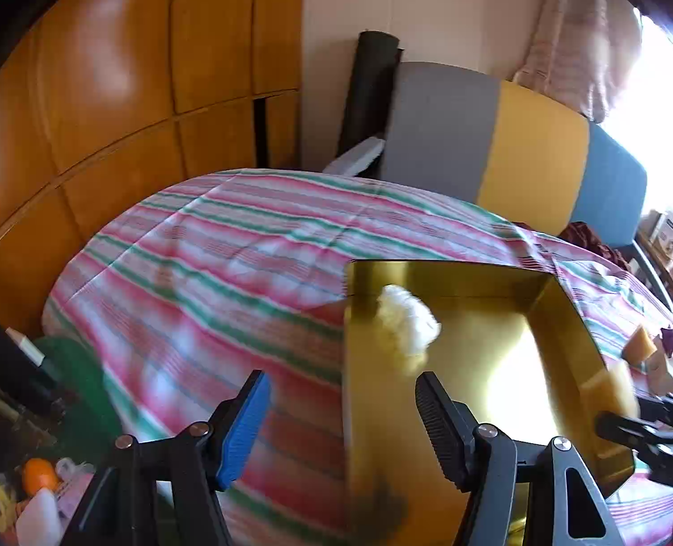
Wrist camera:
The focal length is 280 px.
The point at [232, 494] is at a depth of 15 cm.
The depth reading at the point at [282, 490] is 15 cm.
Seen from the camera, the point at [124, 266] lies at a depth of 34 cm.
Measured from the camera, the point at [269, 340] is 26 cm away.
